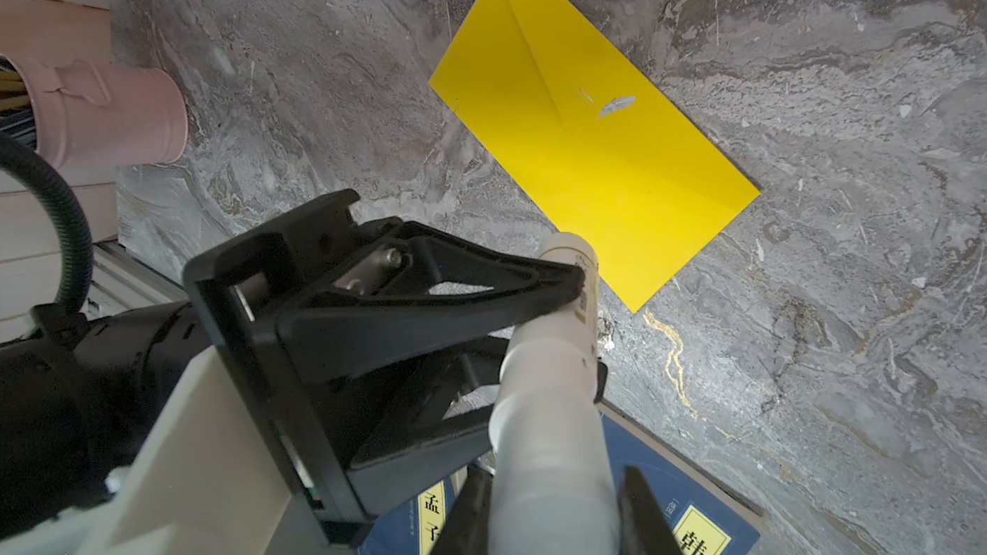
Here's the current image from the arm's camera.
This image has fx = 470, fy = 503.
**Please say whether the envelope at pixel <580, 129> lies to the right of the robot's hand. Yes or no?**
yes

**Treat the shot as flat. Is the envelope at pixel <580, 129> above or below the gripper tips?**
above

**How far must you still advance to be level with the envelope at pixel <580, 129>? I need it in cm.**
24.6

